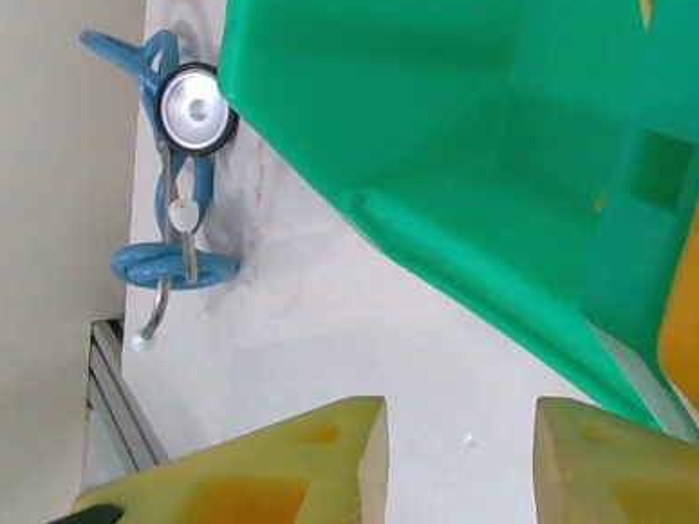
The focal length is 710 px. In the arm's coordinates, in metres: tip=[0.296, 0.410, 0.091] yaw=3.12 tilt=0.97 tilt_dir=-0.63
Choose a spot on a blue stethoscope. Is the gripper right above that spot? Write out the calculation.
Blue stethoscope: at (194, 120)
Where the gripper would land: (627, 388)
Offset right in the picture ≈ -0.277 m
Offset up in the picture ≈ 0.068 m
Picture right, in the arm's axes = (cos(yaw), sin(yaw)) = (cos(3.12), sin(3.12)) = (-1.000, 0.022)
Picture up, in the arm's axes = (-sin(yaw), cos(yaw)) = (-0.022, -1.000)
Move = offset right * picture right + offset up * picture up = -0.277 * (-1.000, 0.022) + 0.068 * (-0.022, -1.000) = (0.276, -0.074) m
New position = tip + move = (0.296, 0.410) + (0.276, -0.074) = (0.572, 0.336) m
Length of the move = sqrt(0.276^2 + (-0.074)^2) = 0.286 m
Lined up (within 0.02 m)? 0.286 >= 0.02, so no
